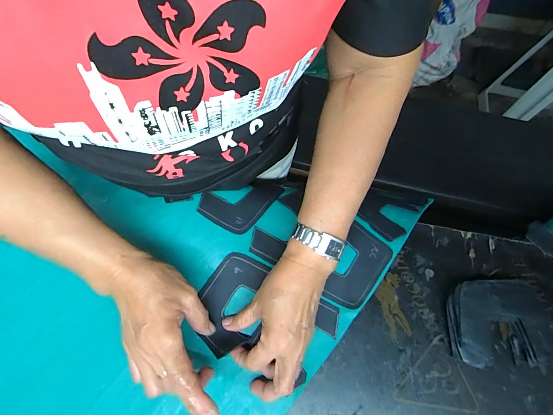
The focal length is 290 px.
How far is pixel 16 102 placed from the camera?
0.479ft

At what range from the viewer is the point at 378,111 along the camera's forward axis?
263mm

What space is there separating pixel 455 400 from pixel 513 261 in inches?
7.14

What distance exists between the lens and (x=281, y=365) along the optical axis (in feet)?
0.950

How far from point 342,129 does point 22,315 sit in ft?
1.433

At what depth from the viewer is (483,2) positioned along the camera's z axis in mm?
1345

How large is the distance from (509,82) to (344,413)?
5.552ft

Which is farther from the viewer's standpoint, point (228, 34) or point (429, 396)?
point (429, 396)

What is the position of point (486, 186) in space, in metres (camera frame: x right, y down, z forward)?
(0.780, -0.079, 1.052)

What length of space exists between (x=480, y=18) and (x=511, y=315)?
1613 millimetres

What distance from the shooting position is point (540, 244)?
365mm

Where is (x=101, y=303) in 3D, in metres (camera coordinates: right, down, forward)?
(-0.209, 0.114, 0.356)

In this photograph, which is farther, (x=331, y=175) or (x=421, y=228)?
(x=421, y=228)

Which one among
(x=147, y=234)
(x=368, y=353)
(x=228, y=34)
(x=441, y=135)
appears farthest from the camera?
(x=441, y=135)

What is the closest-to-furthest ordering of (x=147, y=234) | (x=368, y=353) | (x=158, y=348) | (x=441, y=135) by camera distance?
(x=158, y=348) < (x=368, y=353) < (x=147, y=234) < (x=441, y=135)

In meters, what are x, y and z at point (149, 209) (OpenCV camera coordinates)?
(-0.165, 0.002, 0.382)

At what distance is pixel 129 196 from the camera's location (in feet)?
1.249

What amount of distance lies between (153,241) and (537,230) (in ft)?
1.651

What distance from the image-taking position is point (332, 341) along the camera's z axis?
1.085ft

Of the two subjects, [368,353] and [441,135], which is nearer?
[368,353]

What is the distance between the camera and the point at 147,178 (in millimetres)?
257

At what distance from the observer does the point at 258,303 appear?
30.4 centimetres

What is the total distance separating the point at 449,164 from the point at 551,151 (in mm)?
446
